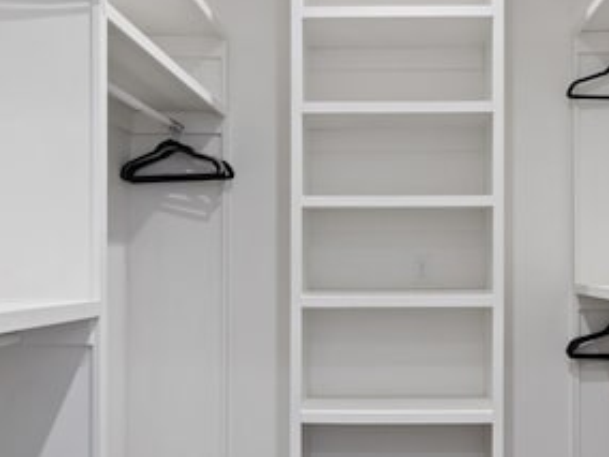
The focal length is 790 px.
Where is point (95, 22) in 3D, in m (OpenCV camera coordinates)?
(-0.41, -0.41, 1.67)

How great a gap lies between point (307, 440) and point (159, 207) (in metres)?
1.01

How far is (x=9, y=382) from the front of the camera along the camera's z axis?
5.37 feet

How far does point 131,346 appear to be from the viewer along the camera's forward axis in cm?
295

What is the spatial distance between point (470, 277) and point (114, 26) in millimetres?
1565

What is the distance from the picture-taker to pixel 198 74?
2995 mm

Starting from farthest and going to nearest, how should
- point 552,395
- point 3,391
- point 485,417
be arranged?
1. point 552,395
2. point 485,417
3. point 3,391

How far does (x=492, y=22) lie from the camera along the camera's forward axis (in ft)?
8.05

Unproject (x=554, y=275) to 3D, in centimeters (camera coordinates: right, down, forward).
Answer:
(92, 17, 281)

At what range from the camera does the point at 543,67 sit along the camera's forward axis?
2.87 meters

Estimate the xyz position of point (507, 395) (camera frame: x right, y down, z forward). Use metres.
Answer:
(0.74, 0.61, 2.79)

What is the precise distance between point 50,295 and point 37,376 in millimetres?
165

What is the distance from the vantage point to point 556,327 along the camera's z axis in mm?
2799

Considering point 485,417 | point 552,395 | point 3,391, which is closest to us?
point 3,391

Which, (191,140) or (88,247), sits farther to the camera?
(191,140)

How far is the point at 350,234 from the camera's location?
2888 millimetres

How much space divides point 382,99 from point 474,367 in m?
1.04

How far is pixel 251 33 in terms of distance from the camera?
9.84 feet

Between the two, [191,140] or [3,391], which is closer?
[3,391]

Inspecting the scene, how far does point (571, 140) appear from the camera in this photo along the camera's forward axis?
2.83 m

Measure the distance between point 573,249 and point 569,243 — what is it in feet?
0.10

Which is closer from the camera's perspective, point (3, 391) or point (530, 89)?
point (3, 391)

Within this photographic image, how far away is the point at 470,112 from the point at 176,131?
3.65 feet
